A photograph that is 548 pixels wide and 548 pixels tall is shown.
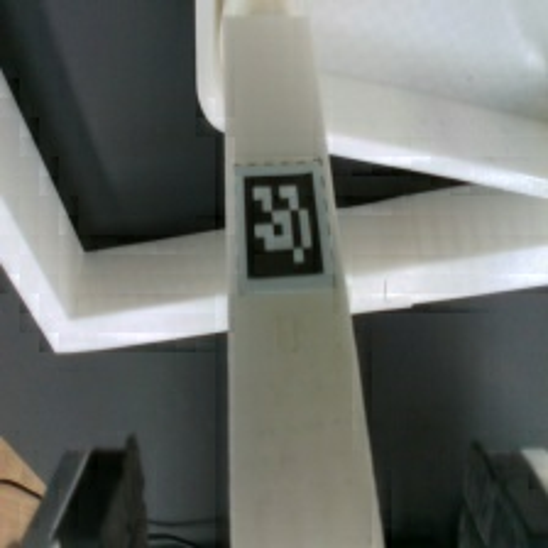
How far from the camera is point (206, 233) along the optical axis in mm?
243

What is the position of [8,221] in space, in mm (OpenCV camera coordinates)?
(-137, -14, 197)

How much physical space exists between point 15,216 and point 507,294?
0.303 meters

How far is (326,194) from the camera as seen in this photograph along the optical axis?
110 millimetres

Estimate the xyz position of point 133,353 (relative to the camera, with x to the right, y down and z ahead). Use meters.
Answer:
(-0.115, 0.037, 0.307)

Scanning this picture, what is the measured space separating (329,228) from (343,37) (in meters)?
0.097

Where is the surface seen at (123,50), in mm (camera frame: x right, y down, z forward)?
(-75, -60, 188)

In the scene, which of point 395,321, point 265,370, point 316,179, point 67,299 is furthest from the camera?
point 395,321

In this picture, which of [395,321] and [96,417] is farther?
[96,417]

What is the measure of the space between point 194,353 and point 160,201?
95 mm

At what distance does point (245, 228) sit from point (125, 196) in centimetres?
15.5

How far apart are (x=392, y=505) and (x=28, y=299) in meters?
0.377

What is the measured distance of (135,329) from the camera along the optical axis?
0.780 ft

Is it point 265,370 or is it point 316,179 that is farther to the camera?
point 316,179

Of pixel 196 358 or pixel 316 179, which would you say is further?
pixel 196 358

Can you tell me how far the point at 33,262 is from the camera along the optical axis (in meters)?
0.212

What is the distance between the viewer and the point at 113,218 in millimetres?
241

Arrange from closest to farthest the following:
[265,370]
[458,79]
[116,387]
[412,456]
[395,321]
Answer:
[265,370] < [458,79] < [395,321] < [116,387] < [412,456]

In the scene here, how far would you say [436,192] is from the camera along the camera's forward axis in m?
0.224

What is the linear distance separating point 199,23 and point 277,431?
0.115 m

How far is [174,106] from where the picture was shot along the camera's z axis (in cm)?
20.2

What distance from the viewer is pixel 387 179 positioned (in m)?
0.222

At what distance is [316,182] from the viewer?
0.112 meters
